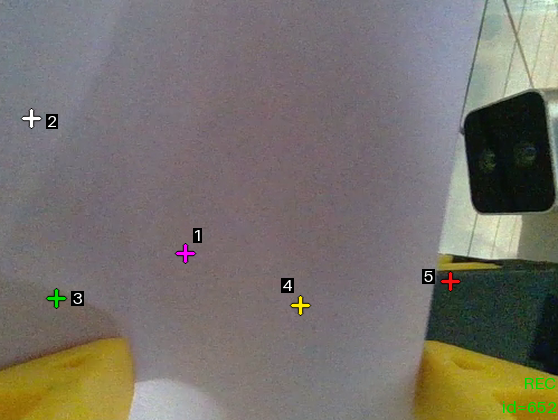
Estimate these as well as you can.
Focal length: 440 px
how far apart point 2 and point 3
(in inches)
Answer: 1.3 in.
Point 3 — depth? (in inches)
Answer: 3.3 in.
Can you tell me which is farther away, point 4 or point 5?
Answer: Point 5.
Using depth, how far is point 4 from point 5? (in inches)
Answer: 1.8 in.
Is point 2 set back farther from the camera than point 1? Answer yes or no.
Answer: No.
